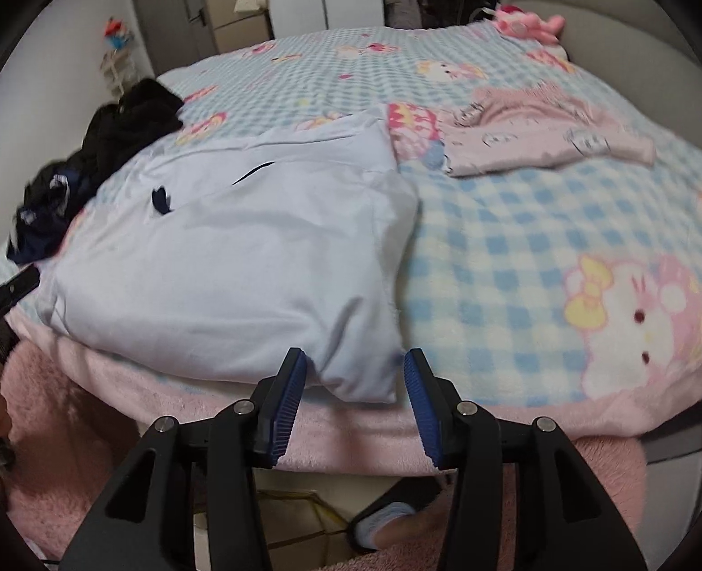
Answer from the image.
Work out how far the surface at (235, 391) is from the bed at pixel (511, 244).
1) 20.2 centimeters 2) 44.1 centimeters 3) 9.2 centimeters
1)
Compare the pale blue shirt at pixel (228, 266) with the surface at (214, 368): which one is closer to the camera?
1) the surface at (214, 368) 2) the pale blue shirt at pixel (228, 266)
1)
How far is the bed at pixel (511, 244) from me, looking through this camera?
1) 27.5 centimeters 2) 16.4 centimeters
2)
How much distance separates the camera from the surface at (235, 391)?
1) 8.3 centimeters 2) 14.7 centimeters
2)
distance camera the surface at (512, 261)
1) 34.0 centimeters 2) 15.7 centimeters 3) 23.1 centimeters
2)
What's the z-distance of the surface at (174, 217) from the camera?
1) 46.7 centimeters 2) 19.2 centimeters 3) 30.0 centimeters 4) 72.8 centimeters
2)
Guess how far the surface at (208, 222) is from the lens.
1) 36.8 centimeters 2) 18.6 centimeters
2)
